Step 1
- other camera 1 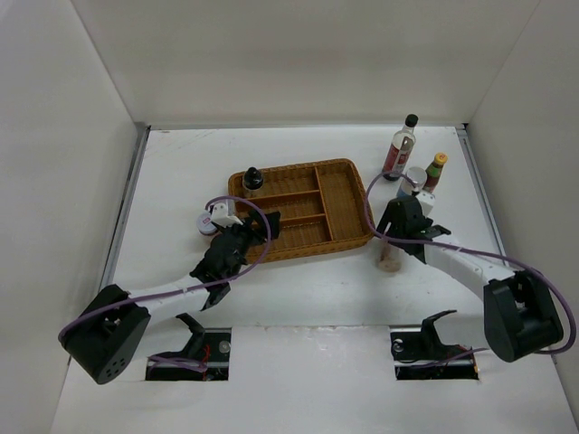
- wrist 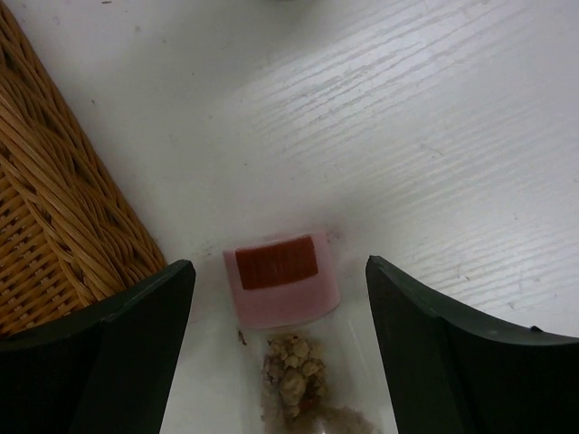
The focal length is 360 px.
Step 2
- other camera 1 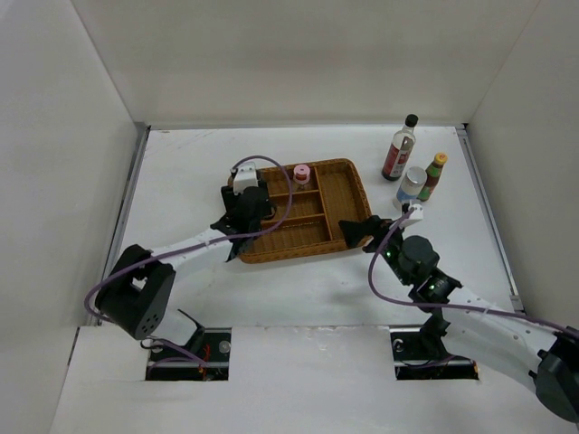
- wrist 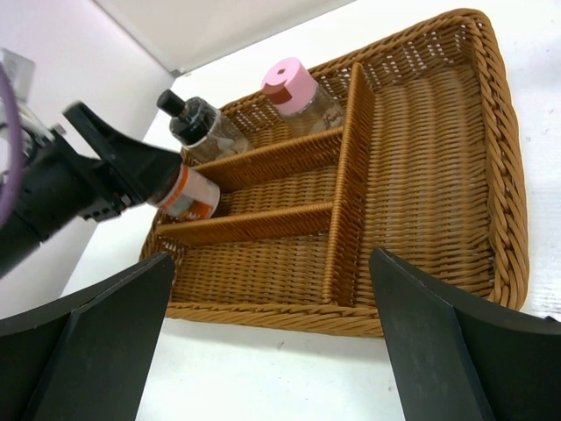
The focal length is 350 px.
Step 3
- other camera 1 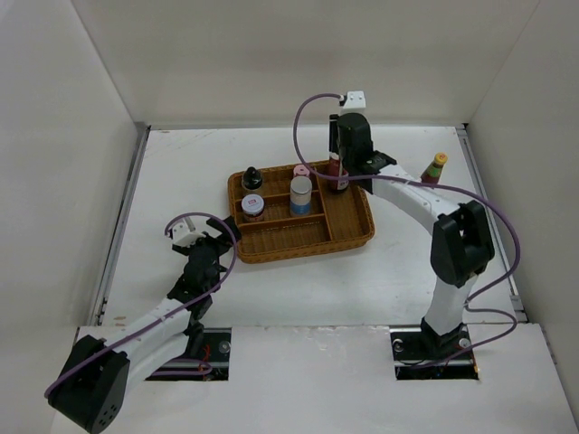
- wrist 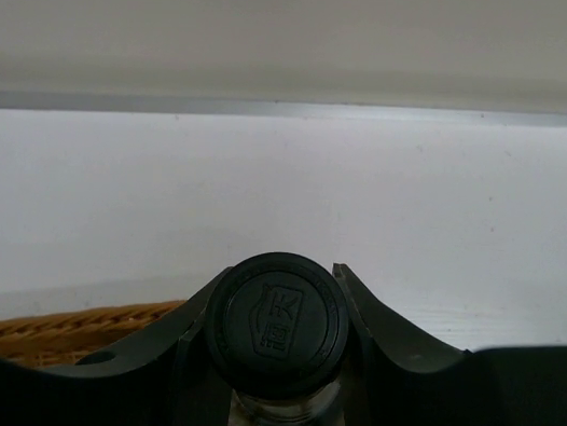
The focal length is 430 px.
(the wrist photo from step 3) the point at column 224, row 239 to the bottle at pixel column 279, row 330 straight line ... 300 mm
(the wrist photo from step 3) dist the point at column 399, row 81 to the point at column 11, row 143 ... 399 mm
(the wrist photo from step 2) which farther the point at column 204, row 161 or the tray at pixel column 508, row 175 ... the point at column 204, row 161
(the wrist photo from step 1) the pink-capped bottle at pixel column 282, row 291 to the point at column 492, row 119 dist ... 125 mm
